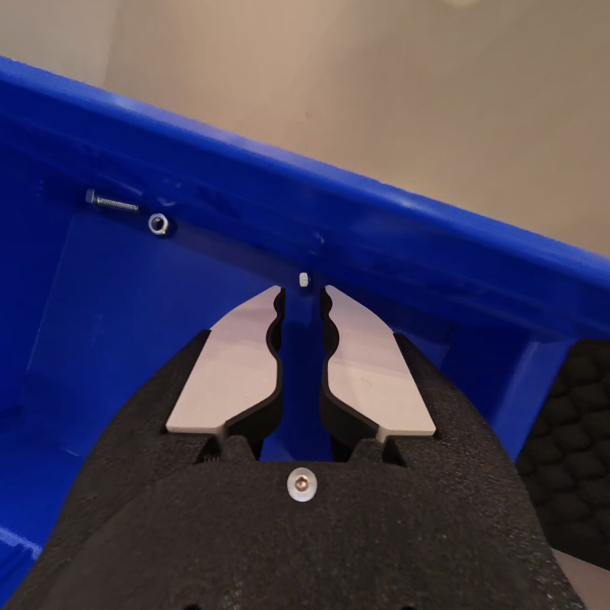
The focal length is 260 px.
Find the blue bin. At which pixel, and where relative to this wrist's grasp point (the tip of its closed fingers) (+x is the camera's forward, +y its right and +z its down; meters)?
(363, 211), offset (-0.080, 0.015, -0.015)

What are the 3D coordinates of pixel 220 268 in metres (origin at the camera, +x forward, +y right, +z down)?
(0.166, -0.055, -0.023)

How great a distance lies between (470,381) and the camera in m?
0.128

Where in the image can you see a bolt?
(112,203)

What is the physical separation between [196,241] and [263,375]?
124mm

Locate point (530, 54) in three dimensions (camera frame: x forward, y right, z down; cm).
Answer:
(14.3, 12.6, -14.0)

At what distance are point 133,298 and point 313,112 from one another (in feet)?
0.551

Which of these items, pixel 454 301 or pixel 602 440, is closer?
pixel 454 301

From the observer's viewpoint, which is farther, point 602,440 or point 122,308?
point 122,308

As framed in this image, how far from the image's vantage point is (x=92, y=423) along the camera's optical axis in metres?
0.181

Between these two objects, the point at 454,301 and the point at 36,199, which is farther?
the point at 36,199

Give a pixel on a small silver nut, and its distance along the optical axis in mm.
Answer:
(303, 280), 145 mm

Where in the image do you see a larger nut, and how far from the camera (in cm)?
(158,224), 16.9 cm

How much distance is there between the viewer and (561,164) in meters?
0.144

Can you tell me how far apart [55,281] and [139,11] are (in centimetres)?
18.7

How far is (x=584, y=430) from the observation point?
13.2 cm

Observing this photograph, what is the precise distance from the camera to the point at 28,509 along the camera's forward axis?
145 mm

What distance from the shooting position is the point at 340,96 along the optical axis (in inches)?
6.12

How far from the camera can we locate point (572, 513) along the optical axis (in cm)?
13.5

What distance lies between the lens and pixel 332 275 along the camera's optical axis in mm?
155

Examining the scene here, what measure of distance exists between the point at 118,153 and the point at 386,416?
0.391ft
